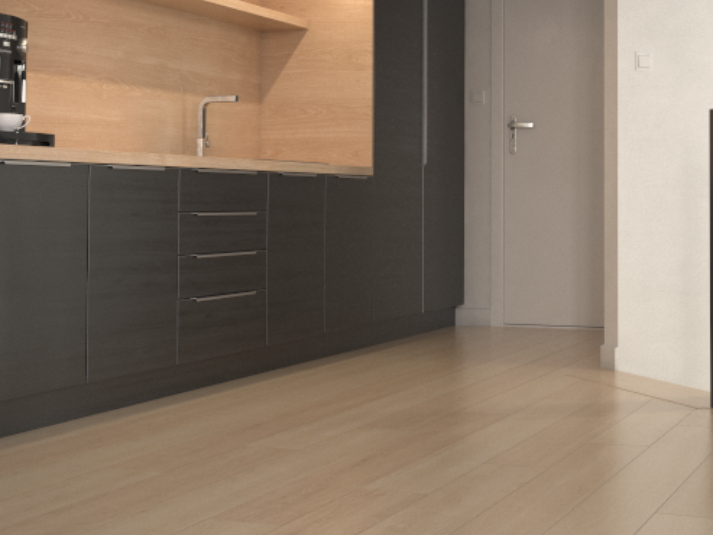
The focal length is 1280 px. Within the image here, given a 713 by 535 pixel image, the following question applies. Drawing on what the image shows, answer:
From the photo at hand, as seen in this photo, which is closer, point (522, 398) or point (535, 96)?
point (522, 398)

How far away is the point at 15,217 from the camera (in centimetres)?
385

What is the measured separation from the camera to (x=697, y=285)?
17.4 feet

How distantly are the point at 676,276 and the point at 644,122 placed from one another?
2.17 ft

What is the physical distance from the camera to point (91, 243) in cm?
417

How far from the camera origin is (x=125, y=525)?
285 centimetres

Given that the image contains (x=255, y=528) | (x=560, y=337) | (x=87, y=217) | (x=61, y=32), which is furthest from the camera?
(x=560, y=337)

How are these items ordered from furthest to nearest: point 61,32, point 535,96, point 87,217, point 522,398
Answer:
point 535,96 → point 61,32 → point 522,398 → point 87,217

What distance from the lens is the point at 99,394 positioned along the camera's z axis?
432 cm

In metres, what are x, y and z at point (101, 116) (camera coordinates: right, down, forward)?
(-1.00, -0.60, 5.16)

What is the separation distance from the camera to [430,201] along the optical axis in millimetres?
6683

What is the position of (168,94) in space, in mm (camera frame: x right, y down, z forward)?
(-799, -742, 5562)

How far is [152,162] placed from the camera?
14.6ft

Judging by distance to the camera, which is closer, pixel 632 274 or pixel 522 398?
pixel 522 398

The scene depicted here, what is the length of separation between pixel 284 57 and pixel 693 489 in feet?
12.1

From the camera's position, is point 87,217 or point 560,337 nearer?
point 87,217

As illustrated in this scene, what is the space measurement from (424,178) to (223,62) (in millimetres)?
1261

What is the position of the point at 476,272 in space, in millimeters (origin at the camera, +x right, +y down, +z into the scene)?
(668, 28, 7133)

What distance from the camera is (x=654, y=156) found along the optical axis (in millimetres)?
5200

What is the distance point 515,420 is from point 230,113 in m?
2.53

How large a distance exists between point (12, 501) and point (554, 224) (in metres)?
4.31

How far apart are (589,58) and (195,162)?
288 cm

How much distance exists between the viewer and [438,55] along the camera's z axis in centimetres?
675
